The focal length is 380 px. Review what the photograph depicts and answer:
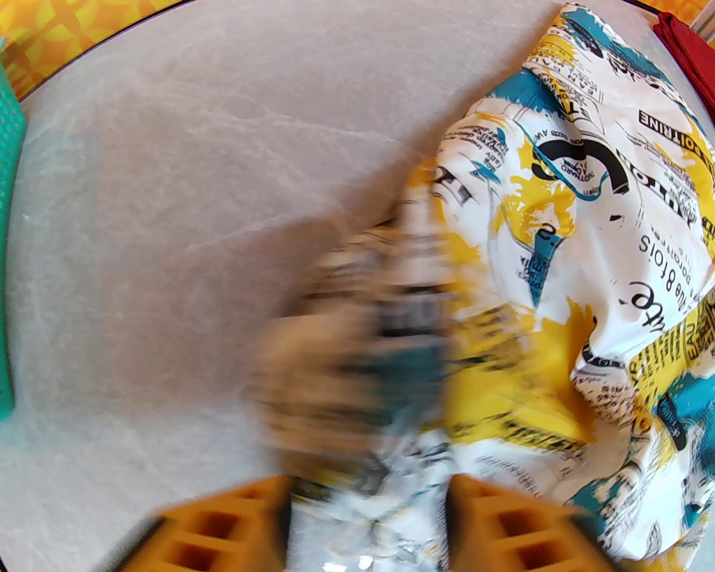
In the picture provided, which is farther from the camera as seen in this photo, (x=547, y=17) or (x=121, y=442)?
(x=547, y=17)

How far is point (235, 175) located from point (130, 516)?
0.710 ft

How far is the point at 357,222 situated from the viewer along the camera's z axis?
190mm

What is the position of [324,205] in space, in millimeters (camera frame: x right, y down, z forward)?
(-17, -48, 191)

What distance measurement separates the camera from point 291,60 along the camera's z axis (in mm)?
208

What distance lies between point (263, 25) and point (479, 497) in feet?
0.993

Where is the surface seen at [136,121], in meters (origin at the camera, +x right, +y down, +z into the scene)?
(-0.153, -0.122, 0.201)

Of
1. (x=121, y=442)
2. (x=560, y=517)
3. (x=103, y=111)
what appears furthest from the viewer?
(x=103, y=111)

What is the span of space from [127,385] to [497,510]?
0.635 feet

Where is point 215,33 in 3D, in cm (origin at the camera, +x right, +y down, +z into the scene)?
(-10.9, -20.3, 21.4)

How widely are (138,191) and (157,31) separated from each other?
0.172 metres

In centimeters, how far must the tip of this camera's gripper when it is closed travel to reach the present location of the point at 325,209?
13.6

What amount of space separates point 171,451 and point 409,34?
1.004 ft

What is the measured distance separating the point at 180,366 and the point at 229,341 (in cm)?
3.2

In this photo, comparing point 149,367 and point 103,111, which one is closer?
point 149,367

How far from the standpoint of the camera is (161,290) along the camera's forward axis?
184 mm

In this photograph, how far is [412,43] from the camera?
8.32 inches

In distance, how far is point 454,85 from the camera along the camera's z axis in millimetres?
206

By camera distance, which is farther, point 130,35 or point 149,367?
point 130,35

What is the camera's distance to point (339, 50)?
0.209 meters

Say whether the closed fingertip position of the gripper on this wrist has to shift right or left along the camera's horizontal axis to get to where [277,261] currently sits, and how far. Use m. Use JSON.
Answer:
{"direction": "left", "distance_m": 0.035}

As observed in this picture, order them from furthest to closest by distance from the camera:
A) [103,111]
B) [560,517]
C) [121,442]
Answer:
[103,111], [121,442], [560,517]

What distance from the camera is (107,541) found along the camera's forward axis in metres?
0.159

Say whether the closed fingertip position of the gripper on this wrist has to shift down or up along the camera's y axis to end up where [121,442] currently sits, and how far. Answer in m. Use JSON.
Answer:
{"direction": "down", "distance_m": 0.038}

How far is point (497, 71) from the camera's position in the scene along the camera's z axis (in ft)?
0.687

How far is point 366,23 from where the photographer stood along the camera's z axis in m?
0.214

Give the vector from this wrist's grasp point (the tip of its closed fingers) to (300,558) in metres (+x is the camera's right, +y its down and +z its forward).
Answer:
(-0.025, 0.094, 0.070)
